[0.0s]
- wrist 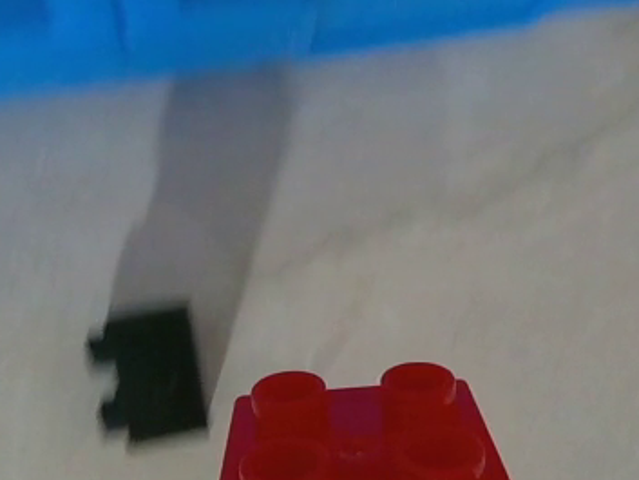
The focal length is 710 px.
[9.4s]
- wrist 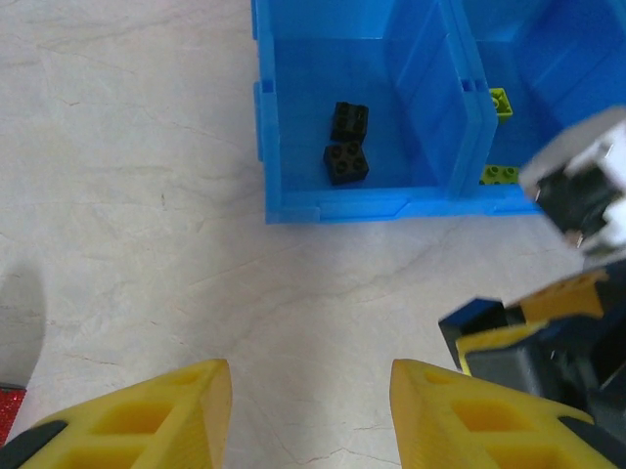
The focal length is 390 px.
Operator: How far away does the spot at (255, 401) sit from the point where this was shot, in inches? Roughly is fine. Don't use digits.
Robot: twelve inches
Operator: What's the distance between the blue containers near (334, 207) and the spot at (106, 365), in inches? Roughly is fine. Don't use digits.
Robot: eight inches
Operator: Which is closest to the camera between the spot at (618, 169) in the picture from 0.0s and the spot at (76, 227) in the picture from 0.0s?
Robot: the spot at (76, 227) in the picture from 0.0s
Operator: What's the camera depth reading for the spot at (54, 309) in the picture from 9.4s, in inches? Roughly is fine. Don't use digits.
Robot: twelve inches
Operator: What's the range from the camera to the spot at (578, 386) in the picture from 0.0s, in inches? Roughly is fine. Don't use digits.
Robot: nine inches
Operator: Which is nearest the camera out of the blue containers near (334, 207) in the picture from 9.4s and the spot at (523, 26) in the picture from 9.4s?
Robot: the blue containers near (334, 207) in the picture from 9.4s
